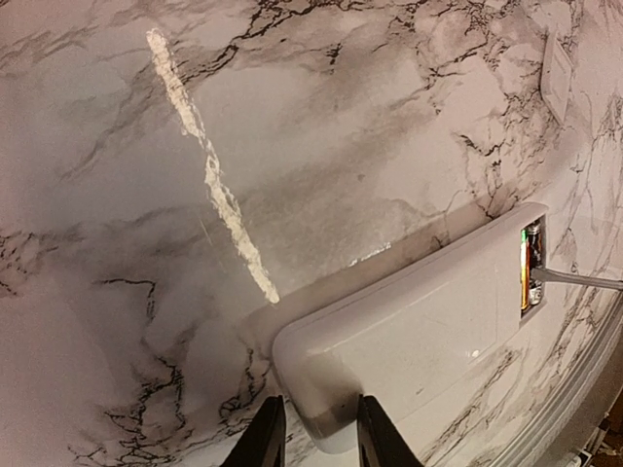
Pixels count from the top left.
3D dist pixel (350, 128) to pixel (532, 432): 316 mm
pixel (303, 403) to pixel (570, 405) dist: 372 mm
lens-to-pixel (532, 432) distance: 226 mm
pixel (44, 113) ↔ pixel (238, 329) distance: 80 mm
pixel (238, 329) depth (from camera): 91 mm
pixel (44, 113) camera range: 58 mm
